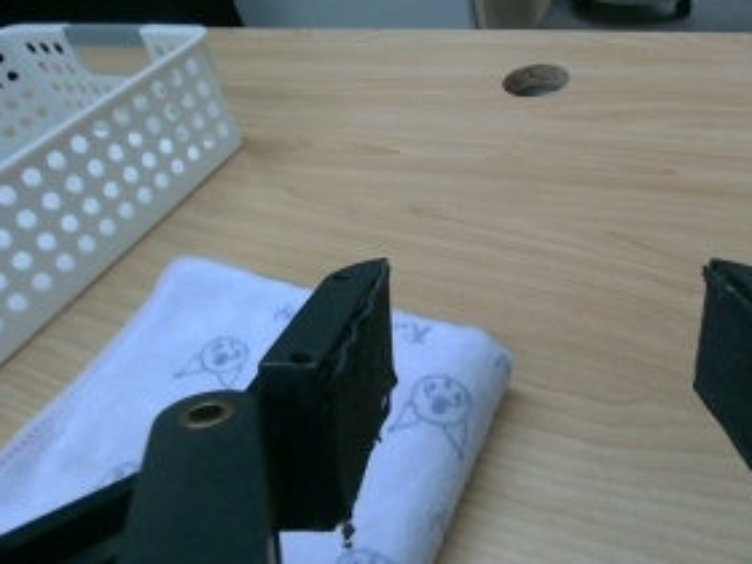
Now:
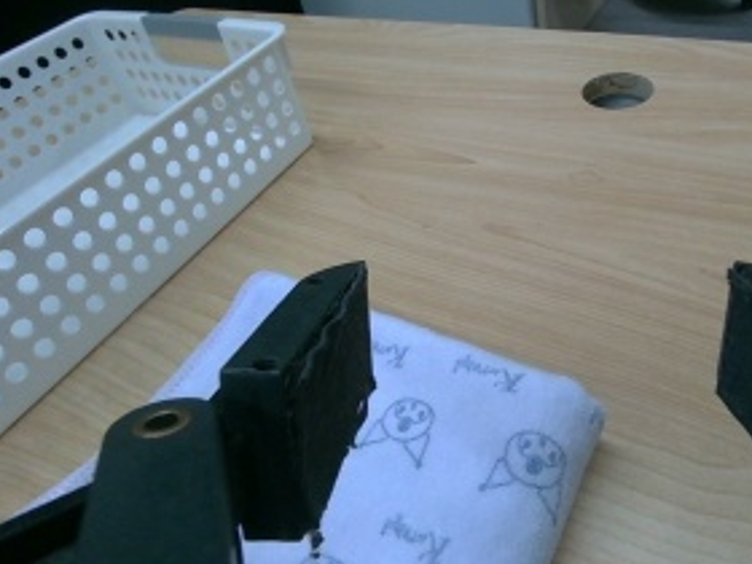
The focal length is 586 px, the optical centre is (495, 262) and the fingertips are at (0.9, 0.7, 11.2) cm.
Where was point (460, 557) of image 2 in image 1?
[369, 492]
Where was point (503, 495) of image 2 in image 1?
[410, 434]
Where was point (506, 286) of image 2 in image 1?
[427, 260]
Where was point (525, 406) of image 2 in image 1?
[431, 354]
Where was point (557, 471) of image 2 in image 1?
[462, 410]
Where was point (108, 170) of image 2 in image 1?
[25, 167]
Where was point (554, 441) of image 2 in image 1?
[459, 383]
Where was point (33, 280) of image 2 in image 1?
out of view
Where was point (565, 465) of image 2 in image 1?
[470, 406]
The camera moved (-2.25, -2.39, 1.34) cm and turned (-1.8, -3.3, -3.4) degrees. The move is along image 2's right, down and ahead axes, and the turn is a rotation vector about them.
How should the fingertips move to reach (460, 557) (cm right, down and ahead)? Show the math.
Same point in image 1: (369, 492)
Lens distortion: small
With the camera's turn undone = (369, 492) rotated by (1.8, 3.3, 3.4) degrees = (393, 462)
Disparity in y = 462 - 557 = -95 px
Pixels from centre = 462 - 262 = 200 px
Depth = (focal length * move down - pixels from centre * move ahead) / disparity = (586 * (-2.39) - 200 * 1.34) / (-95) = (-1400.54 - 268) / (-95) = -1668.54 / (-95) = 17.6 cm
Right of the camera = (x - centre x) * depth / focal length = (460 - 495) * 17.6 / 586 = -1.1 cm
Down from the camera = (y - centre y) * depth / focal length = (557 - 262) * 17.6 / 586 = 8.9 cm
From the fingertips = (right, down, depth) - fingertips = (-1.1, 8.9, 17.6) - (0.9, 0.7, 11.2) = (-2.0, 8.2, 6.4) cm
If I closed now, would that point be between the fingertips? no
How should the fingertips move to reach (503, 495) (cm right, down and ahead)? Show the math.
Same point in image 1: (410, 434)
Lens distortion: small
With the camera's turn undone = (410, 434) rotated by (1.8, 3.3, 3.4) degrees = (435, 409)
Disparity in y = 409 - 495 = -86 px
Pixels from centre = 409 - 262 = 147 px
Depth = (focal length * move down - pixels from centre * move ahead) / disparity = (586 * (-2.39) - 147 * 1.34) / (-86) = (-1400.54 - 196.98) / (-86) = -1597.52 / (-86) = 18.6 cm
Right of the camera = (x - centre x) * depth / focal length = (503 - 495) * 18.6 / 586 = 0.3 cm
Down from the camera = (y - centre y) * depth / focal length = (495 - 262) * 18.6 / 586 = 7.4 cm
From the fingertips = (right, down, depth) - fingertips = (0.3, 7.4, 18.6) - (0.9, 0.7, 11.2) = (-0.6, 6.7, 7.4) cm
If I closed now, would that point be between the fingertips? no
